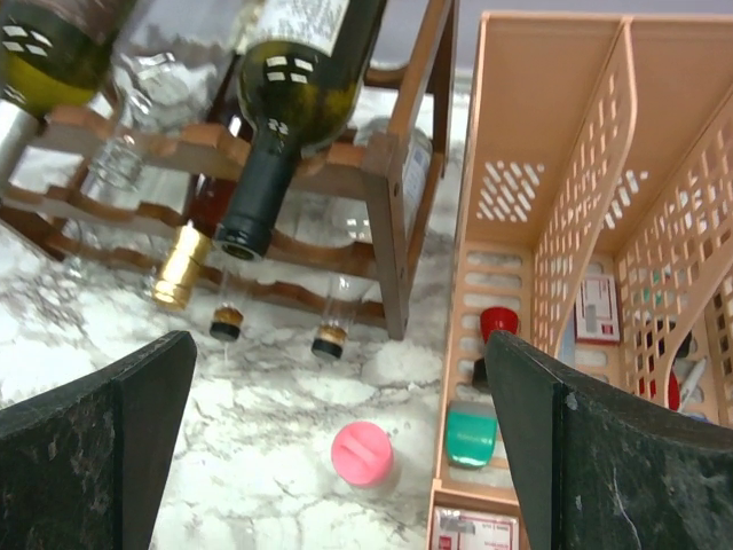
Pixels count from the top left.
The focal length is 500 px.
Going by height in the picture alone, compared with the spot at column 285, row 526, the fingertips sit higher.
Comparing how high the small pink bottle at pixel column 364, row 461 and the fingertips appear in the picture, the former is lower.
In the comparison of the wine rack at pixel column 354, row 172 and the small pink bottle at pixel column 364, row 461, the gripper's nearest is the wine rack.
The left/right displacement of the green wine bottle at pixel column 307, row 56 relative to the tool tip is 23 millimeters left.
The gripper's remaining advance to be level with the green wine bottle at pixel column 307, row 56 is 189 millimeters.
